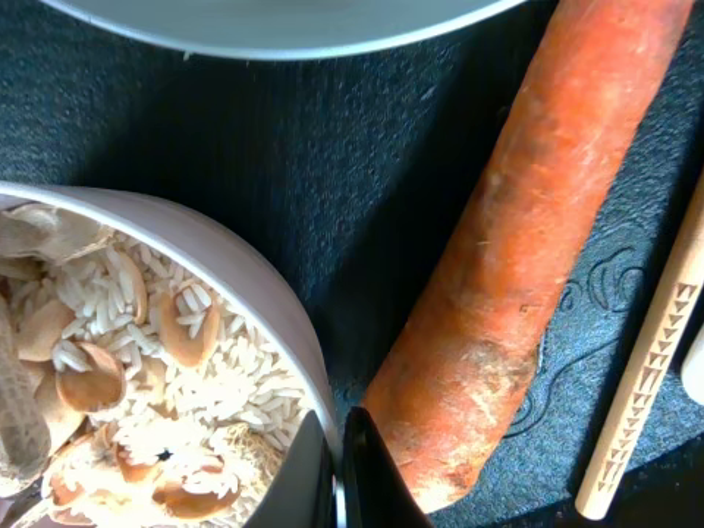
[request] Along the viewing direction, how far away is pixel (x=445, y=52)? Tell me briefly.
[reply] It's roughly 98 mm from the lens.
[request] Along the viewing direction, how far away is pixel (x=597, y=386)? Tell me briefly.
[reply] It's roughly 123 mm from the lens.
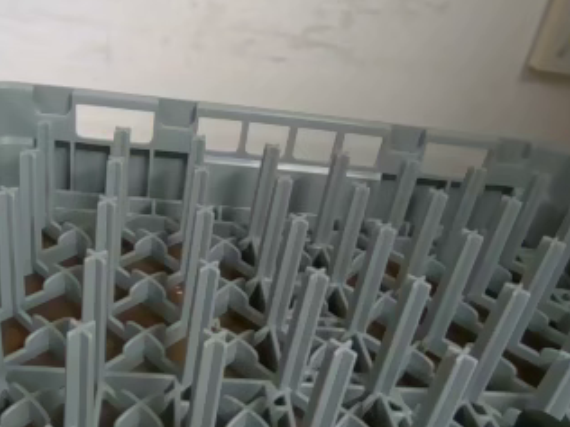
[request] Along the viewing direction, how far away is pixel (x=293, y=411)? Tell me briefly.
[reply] It's roughly 313 mm from the lens.
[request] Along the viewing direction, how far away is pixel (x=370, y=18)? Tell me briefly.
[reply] It's roughly 585 mm from the lens.
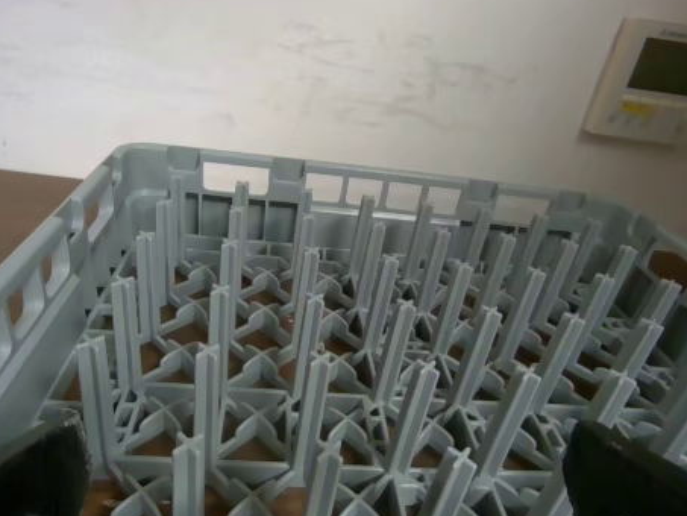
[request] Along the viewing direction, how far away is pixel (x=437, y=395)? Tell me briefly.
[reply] It's roughly 343 mm from the lens.
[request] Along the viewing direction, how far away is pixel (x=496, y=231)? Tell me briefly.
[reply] It's roughly 501 mm from the lens.
